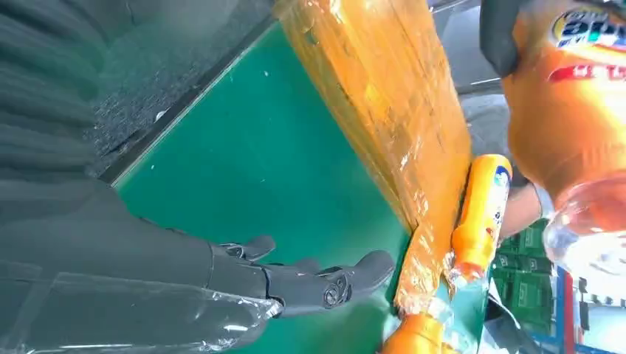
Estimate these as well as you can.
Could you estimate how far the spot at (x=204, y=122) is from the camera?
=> 21.9 cm.
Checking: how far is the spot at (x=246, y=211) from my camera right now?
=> 24.5 cm.
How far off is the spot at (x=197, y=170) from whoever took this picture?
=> 21.5 cm.
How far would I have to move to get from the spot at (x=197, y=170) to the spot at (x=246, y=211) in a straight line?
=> 5.1 cm.
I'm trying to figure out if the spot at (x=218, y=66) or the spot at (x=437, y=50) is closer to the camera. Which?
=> The spot at (x=218, y=66).
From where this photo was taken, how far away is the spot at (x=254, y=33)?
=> 25.5 cm.
